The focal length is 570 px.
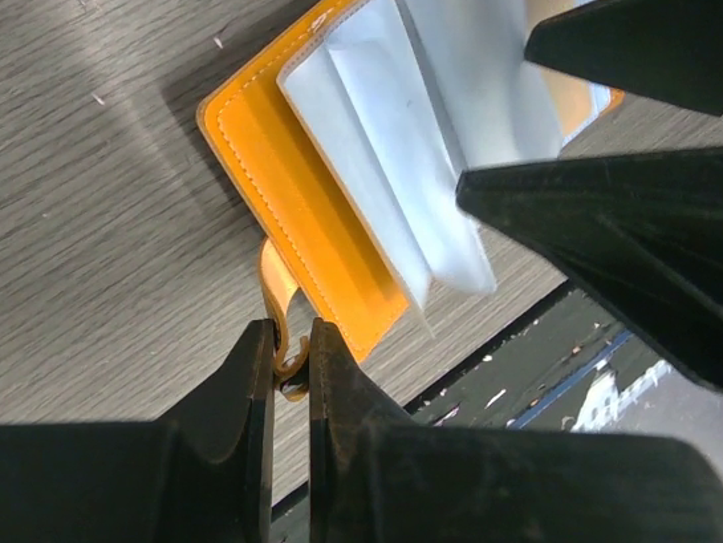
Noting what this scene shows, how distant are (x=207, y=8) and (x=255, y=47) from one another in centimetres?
1.7

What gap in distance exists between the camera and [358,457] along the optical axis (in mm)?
40

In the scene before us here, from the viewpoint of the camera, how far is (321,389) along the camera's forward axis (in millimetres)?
95

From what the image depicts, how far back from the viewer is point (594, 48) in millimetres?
178

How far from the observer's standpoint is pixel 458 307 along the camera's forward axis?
0.251 m

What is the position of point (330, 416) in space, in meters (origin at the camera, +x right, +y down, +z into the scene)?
(-0.005, 0.021, 0.084)

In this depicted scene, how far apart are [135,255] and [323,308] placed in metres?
0.057

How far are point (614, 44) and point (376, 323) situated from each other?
109 mm

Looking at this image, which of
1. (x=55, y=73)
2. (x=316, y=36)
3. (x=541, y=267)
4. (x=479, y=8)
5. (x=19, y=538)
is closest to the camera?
(x=19, y=538)

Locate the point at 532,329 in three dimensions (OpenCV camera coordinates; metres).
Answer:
(0.082, 0.028, 0.289)

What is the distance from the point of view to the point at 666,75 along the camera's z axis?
177 millimetres

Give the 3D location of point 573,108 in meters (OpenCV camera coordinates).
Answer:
(0.076, -0.059, 0.216)

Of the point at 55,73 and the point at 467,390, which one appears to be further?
the point at 467,390

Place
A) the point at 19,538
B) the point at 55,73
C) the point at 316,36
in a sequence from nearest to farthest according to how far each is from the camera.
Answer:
the point at 19,538, the point at 55,73, the point at 316,36

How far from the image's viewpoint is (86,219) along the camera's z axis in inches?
5.74

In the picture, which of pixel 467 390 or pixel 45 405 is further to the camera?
pixel 467 390

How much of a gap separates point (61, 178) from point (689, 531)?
14.6 cm

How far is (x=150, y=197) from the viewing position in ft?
0.503

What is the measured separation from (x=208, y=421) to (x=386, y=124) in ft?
0.358

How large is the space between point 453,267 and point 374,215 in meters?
0.033

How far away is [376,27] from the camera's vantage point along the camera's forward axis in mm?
156

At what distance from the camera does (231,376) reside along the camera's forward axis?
10.0 cm

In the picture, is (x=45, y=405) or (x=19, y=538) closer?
(x=19, y=538)
